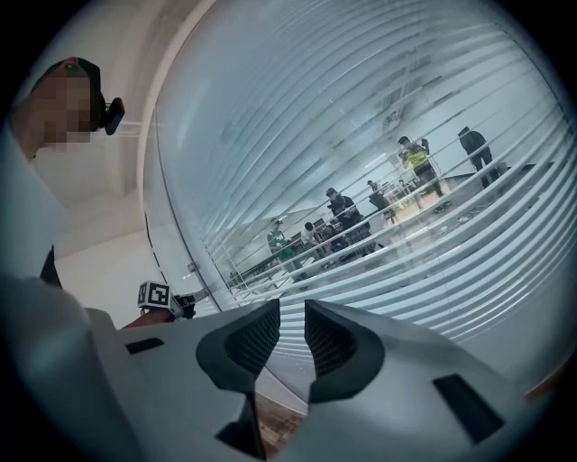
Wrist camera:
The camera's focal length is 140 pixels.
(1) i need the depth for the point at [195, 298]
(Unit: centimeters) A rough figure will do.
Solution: From the lens, the point at [195, 298] is about 31 centimeters away.
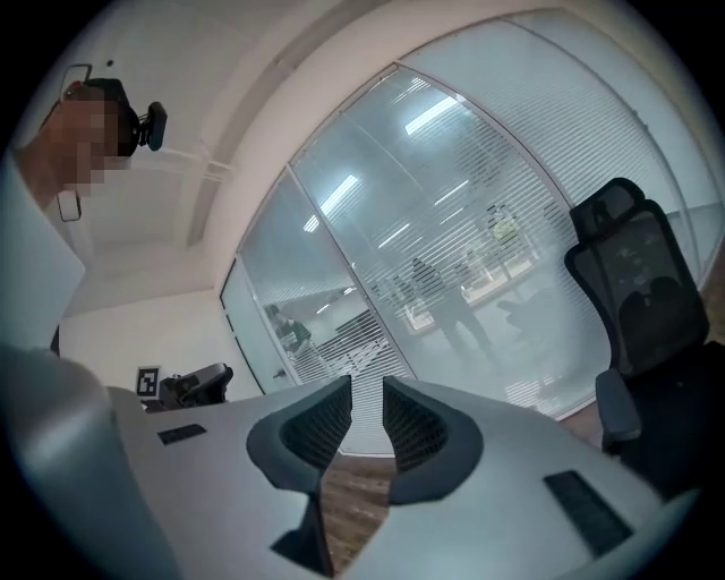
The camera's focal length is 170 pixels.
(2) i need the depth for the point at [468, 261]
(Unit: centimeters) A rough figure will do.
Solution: From the lens, the point at [468, 261] is about 64 centimeters away.
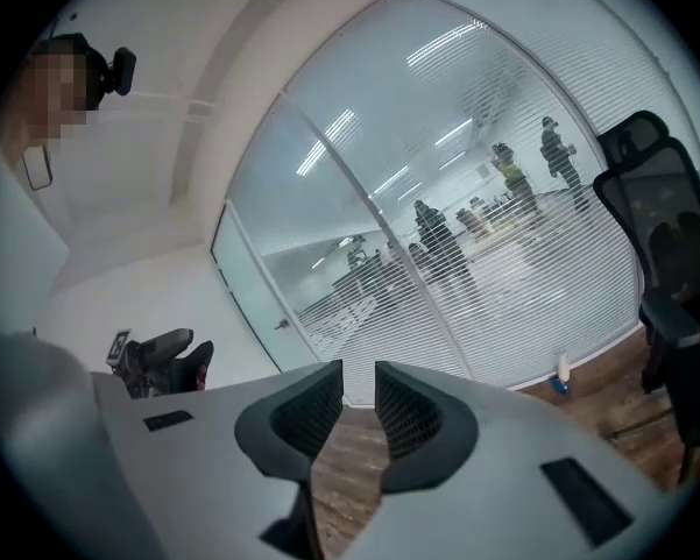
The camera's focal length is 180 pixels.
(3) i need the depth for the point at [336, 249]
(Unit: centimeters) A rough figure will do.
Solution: From the lens, the point at [336, 249] is about 88 centimeters away.
